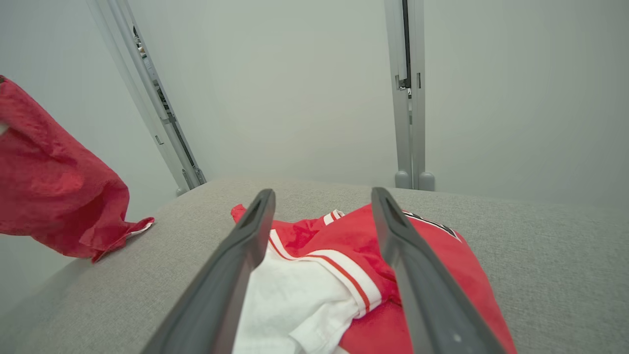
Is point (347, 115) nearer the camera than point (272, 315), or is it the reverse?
point (272, 315)
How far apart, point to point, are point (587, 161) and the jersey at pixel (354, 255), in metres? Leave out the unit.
0.622
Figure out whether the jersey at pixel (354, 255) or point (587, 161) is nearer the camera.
jersey at pixel (354, 255)
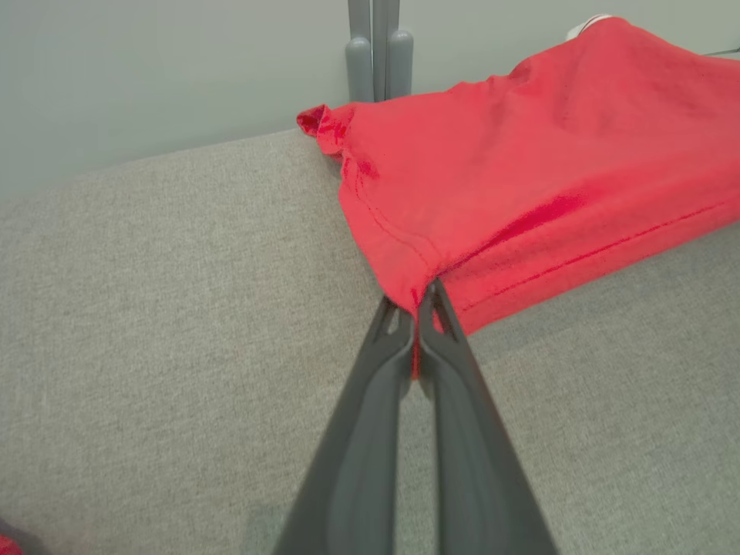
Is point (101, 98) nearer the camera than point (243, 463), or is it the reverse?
point (243, 463)
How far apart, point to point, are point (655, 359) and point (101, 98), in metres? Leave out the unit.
0.686
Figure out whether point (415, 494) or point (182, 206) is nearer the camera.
point (415, 494)
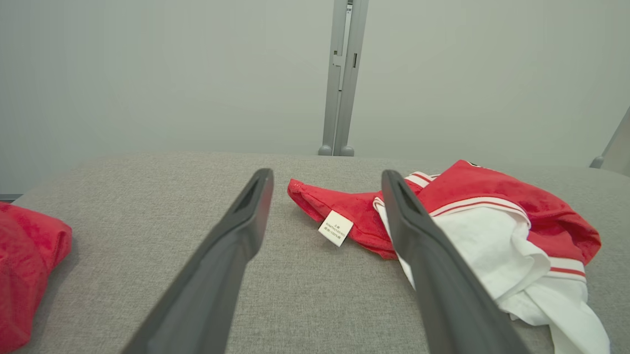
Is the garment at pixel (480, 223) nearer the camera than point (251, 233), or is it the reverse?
point (251, 233)
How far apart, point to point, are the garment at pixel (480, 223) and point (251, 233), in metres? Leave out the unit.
0.231
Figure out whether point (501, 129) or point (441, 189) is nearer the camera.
point (441, 189)
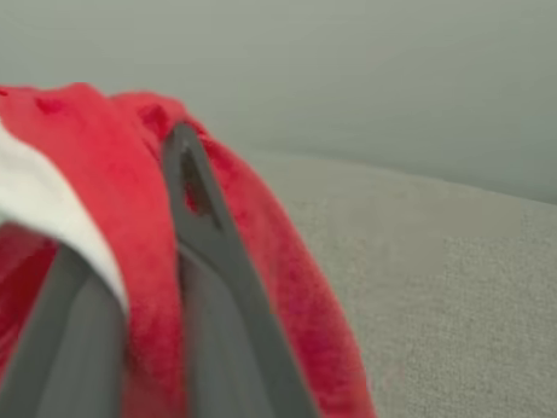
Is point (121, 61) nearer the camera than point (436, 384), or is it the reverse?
point (436, 384)
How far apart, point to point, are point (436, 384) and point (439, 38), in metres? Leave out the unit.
0.433
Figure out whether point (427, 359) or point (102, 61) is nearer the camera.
point (427, 359)
